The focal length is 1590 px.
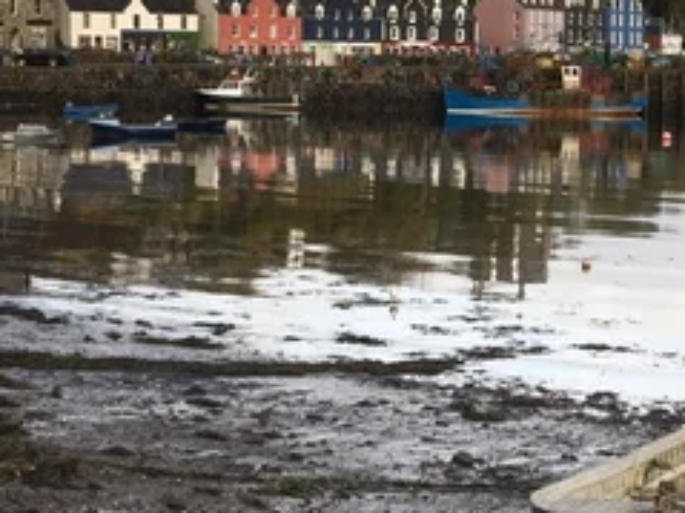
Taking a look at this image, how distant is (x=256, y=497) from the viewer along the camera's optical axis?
13.9 m

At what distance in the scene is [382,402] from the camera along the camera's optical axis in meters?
17.9

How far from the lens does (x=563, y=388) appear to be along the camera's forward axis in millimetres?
18986

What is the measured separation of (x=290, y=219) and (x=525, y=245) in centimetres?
637

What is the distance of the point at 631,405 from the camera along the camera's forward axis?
59.4 ft

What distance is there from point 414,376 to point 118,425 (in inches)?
168

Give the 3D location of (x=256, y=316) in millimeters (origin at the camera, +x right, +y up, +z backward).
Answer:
(-1244, -877, -23420)

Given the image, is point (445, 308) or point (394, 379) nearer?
point (394, 379)

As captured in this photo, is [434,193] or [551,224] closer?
[551,224]

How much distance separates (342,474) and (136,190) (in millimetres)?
29616

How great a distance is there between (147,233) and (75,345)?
1306cm

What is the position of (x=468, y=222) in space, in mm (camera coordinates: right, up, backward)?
(2942, 801, -36939)

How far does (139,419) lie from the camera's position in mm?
16675

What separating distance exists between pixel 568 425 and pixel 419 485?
10.1 ft

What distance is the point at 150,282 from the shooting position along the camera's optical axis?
26.8 meters

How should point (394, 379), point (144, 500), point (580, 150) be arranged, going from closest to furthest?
point (144, 500), point (394, 379), point (580, 150)

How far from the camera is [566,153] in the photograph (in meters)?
62.8

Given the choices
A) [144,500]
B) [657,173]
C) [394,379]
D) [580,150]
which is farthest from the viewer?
[580,150]

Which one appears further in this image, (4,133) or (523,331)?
(4,133)

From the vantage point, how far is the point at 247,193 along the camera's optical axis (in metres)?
43.0

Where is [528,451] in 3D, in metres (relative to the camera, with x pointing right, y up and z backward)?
(1.86, -1.94, -15.79)

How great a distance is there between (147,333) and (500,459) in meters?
7.57

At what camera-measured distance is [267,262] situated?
29528 millimetres
